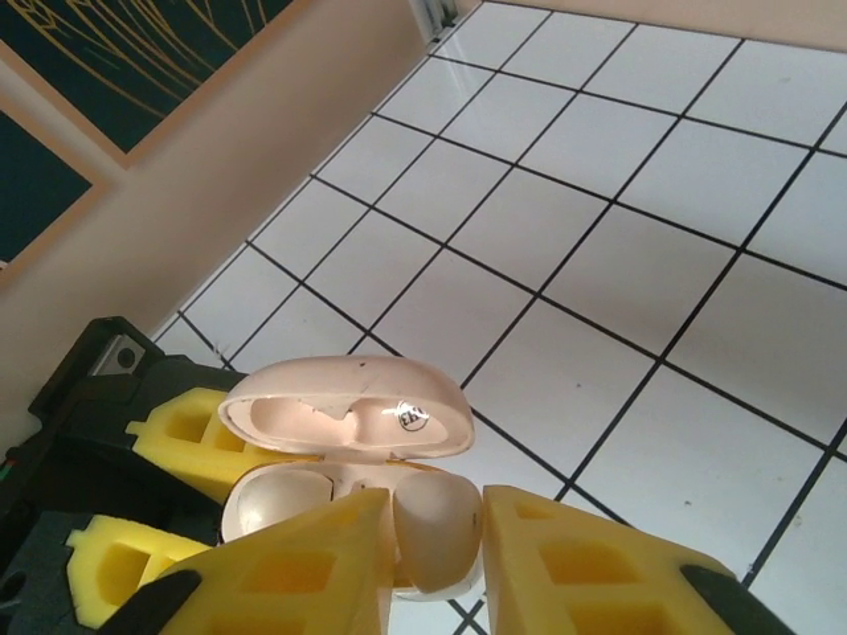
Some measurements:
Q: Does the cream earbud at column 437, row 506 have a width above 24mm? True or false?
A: False.
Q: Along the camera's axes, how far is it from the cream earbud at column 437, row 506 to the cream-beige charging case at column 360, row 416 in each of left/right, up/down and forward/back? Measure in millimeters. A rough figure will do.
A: 15mm left; 10mm up; 24mm forward.
